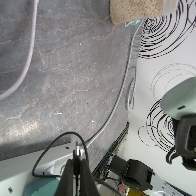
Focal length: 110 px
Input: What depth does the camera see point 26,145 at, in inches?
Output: 5.3
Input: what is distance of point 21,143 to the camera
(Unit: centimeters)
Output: 12.7
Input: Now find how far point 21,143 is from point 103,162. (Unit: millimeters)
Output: 372
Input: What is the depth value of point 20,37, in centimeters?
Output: 10.6
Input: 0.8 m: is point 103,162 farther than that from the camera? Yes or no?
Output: no
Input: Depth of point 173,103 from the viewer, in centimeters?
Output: 16.2
